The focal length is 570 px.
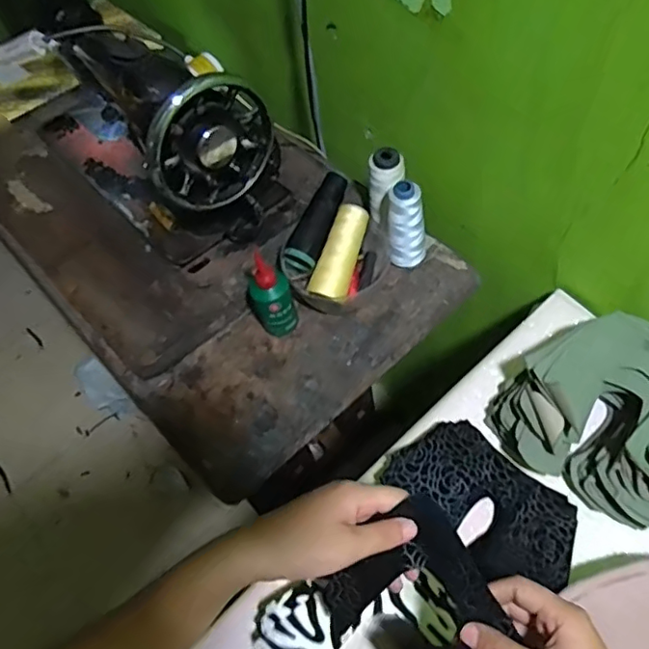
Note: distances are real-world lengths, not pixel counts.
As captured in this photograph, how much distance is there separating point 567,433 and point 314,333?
0.29 meters

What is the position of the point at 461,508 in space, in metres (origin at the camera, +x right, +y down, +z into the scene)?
(0.129, 0.173, 0.520)

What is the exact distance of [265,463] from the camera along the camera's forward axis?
591 millimetres

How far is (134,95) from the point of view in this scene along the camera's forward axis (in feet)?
1.99

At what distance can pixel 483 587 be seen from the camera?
35.2cm

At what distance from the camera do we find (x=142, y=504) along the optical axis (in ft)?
4.42

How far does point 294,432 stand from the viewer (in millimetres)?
603

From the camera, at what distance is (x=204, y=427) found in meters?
0.61

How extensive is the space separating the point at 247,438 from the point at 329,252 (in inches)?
8.62

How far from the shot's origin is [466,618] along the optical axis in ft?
1.16

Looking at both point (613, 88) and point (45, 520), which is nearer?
point (613, 88)

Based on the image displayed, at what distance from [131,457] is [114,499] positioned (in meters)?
0.10

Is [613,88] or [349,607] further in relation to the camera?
[613,88]

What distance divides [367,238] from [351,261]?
5.3 cm

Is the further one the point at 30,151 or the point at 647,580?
the point at 30,151

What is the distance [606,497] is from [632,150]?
0.30 metres

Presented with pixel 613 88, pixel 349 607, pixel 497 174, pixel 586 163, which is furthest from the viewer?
pixel 497 174

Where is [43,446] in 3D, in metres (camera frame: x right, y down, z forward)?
(-0.668, 0.298, 1.460)

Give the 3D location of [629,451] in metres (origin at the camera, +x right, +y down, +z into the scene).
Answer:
(0.259, 0.108, 0.455)

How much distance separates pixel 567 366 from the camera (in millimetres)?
510

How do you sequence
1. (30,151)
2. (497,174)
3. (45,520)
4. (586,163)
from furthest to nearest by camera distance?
1. (45,520)
2. (30,151)
3. (497,174)
4. (586,163)

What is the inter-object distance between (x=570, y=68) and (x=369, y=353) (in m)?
0.34

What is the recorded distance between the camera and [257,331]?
0.67 meters
